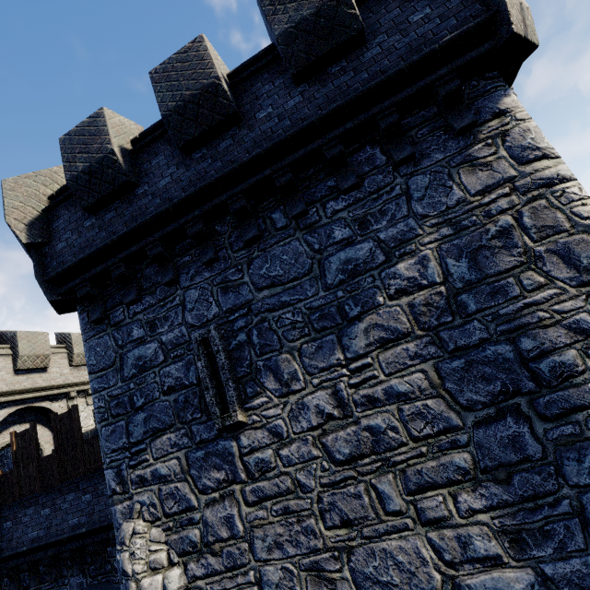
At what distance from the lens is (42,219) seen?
6910mm

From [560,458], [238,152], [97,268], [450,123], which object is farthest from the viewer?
[97,268]

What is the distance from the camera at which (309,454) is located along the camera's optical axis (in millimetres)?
4812

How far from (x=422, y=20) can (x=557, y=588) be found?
27.3 feet

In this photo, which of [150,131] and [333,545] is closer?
[333,545]

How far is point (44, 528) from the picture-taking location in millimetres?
9703

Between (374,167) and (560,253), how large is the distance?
307cm

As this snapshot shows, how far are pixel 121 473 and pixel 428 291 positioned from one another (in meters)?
6.72

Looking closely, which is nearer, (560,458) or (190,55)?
(560,458)

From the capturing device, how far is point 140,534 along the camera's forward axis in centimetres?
543

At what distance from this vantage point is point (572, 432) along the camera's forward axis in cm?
385

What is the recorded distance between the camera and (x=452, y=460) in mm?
4199

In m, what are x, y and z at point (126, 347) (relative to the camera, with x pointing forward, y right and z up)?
(6.30, -3.59, -1.11)

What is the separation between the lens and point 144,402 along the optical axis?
234 inches

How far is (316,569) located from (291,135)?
7.08m

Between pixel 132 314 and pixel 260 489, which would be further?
pixel 132 314

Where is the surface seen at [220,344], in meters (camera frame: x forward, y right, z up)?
(5.52, -1.39, -0.92)

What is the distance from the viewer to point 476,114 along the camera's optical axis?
4.83 meters

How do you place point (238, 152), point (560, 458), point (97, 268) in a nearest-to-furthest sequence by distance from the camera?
point (560, 458) → point (238, 152) → point (97, 268)

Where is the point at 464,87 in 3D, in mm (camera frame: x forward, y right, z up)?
(4953, 2840, 3490)

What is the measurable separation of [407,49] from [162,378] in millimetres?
7339

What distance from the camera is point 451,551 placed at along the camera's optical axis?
4043 mm

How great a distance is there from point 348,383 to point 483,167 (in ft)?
13.3
